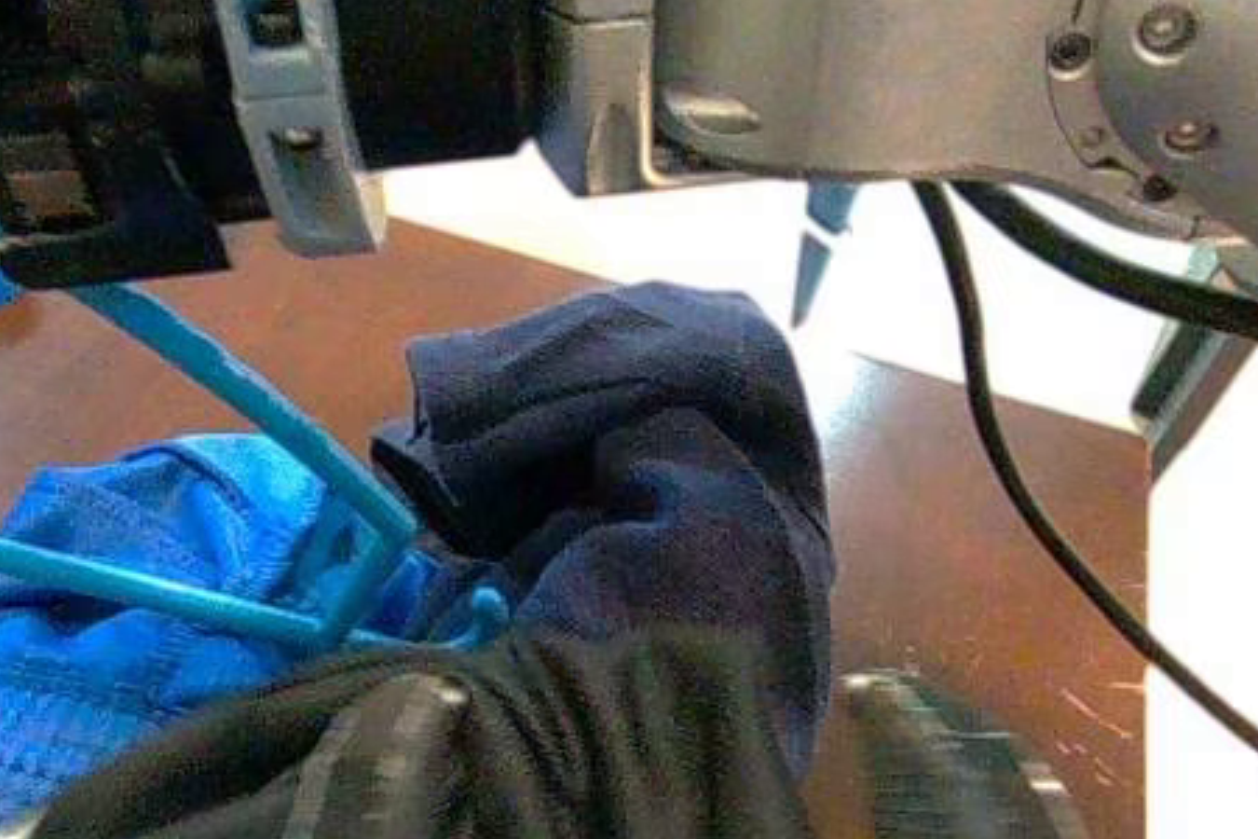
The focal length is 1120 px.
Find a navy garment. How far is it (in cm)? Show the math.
Location: (613, 446)
Edge pixels: (408, 363), (832, 565)
Apparent span = sqrt((832 - 408)^2 + (565 - 363)^2) = 470 px
Physical span: about 11.7 cm
Depth = focal length * physical span / apparent span = 1120 * 11.7 / 470 = 27.9 cm
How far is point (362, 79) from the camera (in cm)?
12.7
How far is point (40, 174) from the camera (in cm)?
12.9
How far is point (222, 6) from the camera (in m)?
0.114
